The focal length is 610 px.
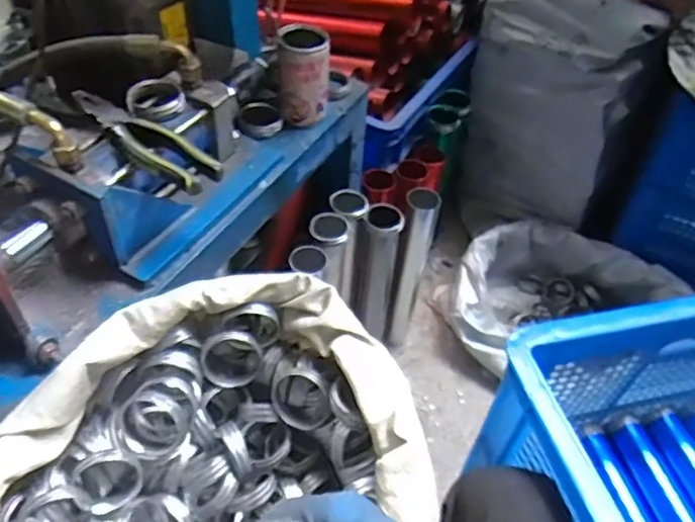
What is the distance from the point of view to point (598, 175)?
1.117 meters

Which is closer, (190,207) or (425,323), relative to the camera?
(190,207)

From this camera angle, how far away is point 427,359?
45.54 inches

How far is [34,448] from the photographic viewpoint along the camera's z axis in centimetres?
48.5

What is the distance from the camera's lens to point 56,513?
0.506 meters

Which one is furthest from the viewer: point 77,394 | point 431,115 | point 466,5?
point 466,5

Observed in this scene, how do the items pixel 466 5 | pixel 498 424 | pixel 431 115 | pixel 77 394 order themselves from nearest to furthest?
pixel 77 394 → pixel 498 424 → pixel 431 115 → pixel 466 5

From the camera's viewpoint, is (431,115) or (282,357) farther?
(431,115)

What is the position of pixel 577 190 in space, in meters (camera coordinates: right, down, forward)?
(0.432, -0.132, 1.156)

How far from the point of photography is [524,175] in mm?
1218

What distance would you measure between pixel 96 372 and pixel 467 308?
729 millimetres

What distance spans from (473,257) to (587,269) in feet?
0.749

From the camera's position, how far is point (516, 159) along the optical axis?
47.46 inches

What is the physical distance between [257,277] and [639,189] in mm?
800

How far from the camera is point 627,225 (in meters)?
1.131

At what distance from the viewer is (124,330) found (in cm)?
53.7

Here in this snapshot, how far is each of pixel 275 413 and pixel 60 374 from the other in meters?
0.191

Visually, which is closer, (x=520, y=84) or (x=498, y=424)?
(x=498, y=424)

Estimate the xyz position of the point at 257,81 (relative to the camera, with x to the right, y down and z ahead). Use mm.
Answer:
(-111, -220, 754)

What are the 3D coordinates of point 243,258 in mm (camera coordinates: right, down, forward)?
(-189, -5, 1120)

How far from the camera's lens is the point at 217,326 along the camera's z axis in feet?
1.972

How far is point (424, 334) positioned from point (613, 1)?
0.650 m

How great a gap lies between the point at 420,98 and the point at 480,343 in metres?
0.439
